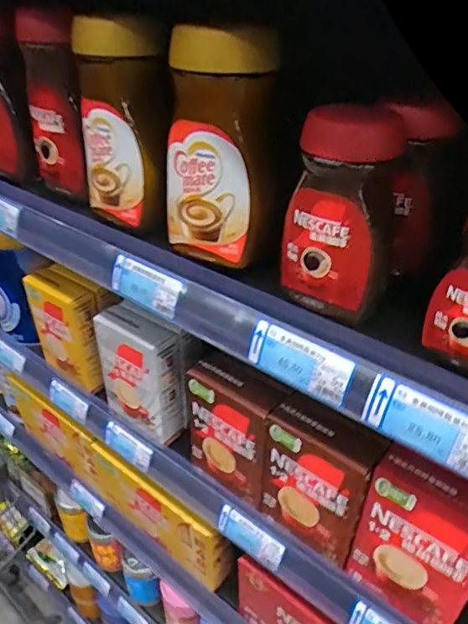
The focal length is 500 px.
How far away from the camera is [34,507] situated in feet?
3.752

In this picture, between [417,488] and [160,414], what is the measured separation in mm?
303

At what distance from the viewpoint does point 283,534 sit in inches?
20.33

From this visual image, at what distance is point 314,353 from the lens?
0.360 meters

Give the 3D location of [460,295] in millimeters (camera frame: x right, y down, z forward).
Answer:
(137, -10, 301)

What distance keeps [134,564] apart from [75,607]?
0.494 meters

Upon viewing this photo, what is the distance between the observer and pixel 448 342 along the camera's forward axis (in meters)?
0.316

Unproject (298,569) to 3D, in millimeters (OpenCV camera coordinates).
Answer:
(67, 268, 517)

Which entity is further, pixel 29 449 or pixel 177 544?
pixel 29 449

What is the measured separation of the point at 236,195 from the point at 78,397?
0.437 meters

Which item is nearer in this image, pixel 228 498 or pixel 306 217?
pixel 306 217

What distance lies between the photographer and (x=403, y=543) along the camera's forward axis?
0.416 meters

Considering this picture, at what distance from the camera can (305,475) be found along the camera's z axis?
0.455 metres

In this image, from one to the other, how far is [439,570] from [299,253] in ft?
0.926

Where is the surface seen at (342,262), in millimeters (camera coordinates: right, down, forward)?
(74, -34, 340)

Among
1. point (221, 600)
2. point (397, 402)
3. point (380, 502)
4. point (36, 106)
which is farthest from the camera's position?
point (221, 600)

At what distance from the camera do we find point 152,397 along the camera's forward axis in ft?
1.878

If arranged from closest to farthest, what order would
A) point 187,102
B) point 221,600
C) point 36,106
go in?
point 187,102
point 36,106
point 221,600

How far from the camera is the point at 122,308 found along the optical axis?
58.2cm

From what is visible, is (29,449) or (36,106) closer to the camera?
(36,106)

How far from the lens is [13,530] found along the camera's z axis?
1.215 m

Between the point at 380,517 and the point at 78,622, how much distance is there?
1.154 metres

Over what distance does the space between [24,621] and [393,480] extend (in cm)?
139.8
